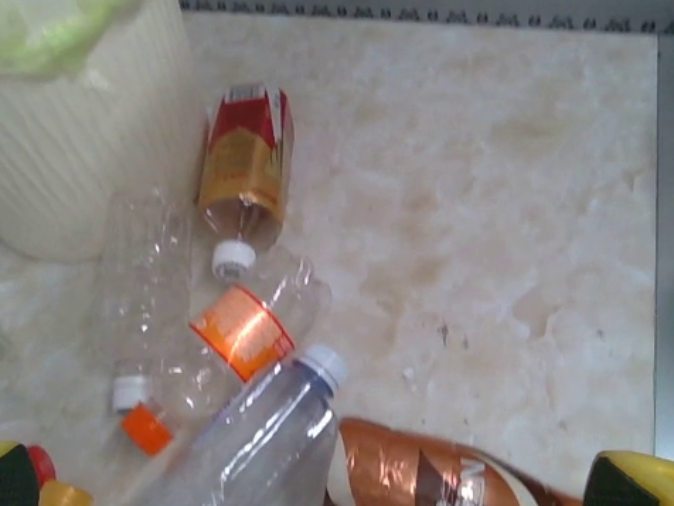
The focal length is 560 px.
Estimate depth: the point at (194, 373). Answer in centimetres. 34 centimetres
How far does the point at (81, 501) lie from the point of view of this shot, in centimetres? 30 centimetres
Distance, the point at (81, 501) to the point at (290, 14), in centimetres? 66 centimetres
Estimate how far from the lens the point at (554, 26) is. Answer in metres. 0.67 metres
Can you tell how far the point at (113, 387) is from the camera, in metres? 0.35 metres
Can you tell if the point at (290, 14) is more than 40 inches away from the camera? no
